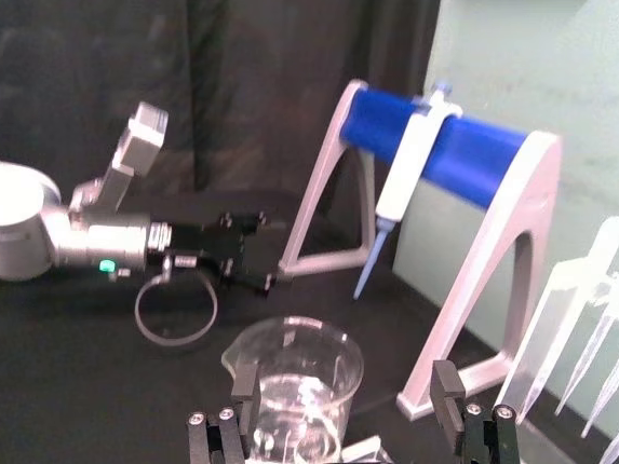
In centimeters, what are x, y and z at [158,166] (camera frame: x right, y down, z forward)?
(-29.2, -12.6, 82.5)

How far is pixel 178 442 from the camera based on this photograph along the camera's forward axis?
35.8cm

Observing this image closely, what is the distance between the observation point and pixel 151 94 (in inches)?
29.89

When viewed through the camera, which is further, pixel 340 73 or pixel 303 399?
pixel 340 73

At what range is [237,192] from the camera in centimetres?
90.5

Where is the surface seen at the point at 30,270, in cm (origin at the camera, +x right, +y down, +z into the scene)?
(-26.8, 3.7, 40.7)

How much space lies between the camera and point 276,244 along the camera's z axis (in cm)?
71.2

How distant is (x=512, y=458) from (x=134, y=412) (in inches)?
13.92

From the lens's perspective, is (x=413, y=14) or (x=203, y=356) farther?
(x=413, y=14)

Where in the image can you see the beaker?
(294, 403)

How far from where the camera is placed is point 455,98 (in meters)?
0.881

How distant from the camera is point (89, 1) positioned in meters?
0.665

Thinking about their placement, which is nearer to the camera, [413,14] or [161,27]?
[161,27]

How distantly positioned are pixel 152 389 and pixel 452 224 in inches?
28.10

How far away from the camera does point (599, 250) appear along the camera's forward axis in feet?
1.013

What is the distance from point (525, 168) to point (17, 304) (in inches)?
21.74

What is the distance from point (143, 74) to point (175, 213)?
0.245 meters

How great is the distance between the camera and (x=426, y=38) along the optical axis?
79.1 centimetres
